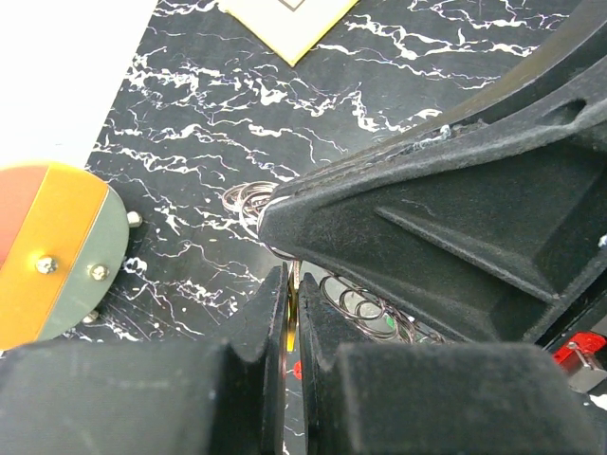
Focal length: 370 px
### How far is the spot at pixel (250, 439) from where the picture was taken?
58 millimetres or so.

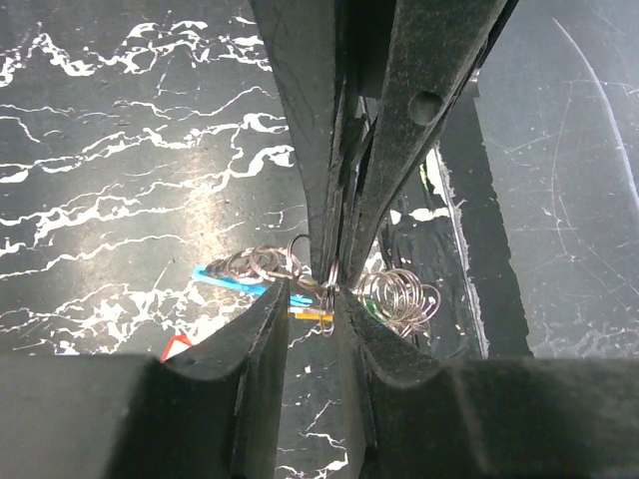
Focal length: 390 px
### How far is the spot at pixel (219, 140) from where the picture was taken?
395 millimetres or so.

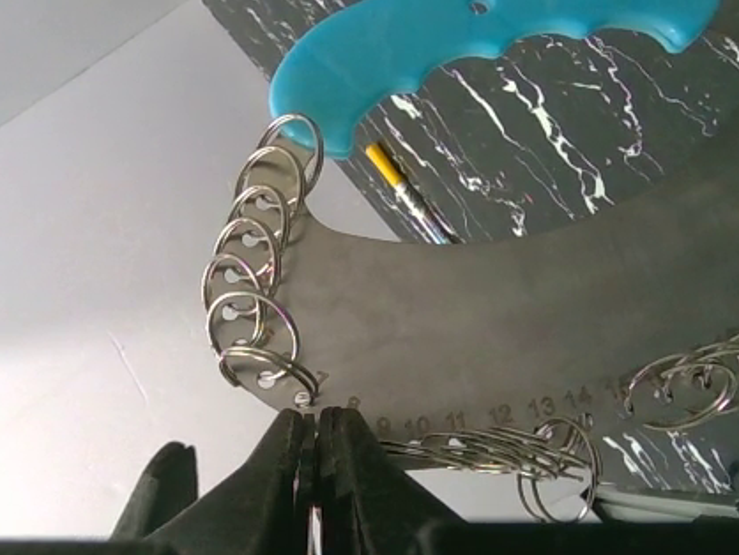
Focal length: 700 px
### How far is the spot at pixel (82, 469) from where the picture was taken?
730 millimetres or so.

